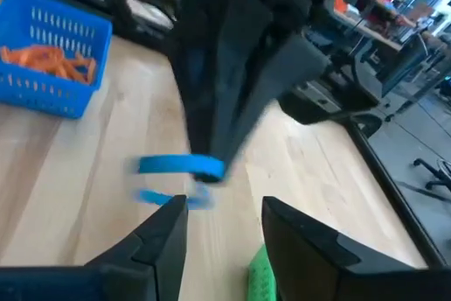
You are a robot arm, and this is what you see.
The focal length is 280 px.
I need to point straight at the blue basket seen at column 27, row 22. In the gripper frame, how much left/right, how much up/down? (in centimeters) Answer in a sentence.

The in-plane displacement from the gripper axis to the blue basket seen at column 27, row 22 amounts to 21.3 centimeters left and 9.1 centimeters up.

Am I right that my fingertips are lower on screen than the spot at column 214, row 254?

No.

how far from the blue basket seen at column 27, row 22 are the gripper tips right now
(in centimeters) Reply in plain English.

Straight-line range from the fingertips to the blue basket seen at column 27, row 22: 35.8 centimeters.

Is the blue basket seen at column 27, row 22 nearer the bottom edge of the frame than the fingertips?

No.

